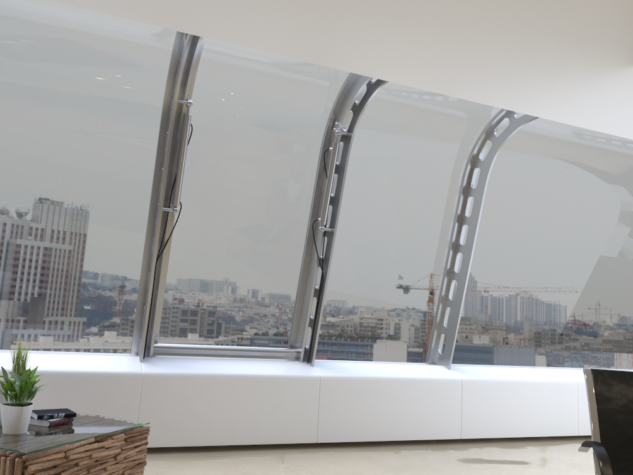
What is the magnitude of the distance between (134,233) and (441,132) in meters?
3.04

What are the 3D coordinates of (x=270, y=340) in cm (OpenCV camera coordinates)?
(-45, 100, 538)

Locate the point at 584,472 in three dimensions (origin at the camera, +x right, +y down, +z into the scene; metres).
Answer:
(2.23, 1.96, 4.67)

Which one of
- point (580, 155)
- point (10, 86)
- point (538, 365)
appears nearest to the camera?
point (10, 86)

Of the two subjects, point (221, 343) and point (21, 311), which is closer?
point (21, 311)

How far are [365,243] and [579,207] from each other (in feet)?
8.87

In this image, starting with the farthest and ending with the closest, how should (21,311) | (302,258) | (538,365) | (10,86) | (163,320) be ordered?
(538,365) > (302,258) > (163,320) > (21,311) > (10,86)

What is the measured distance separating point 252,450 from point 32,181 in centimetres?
285

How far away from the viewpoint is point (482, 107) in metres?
5.30

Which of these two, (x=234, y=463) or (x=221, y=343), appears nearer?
(x=234, y=463)

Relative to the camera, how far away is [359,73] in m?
4.03

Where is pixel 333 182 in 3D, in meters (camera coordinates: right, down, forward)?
(0.16, -0.51, 5.24)

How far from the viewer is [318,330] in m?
5.18

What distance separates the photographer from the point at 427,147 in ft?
18.3

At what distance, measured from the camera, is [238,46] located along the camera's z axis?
4.41m

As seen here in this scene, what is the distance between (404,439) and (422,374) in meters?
0.64

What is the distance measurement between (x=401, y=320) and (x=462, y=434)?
4.14 feet

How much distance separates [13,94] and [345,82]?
265 centimetres

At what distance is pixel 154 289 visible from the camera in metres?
4.88

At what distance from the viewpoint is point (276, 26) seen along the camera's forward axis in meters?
3.45

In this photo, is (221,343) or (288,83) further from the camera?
(221,343)

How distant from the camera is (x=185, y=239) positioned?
494cm

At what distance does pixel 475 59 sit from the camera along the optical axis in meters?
3.72
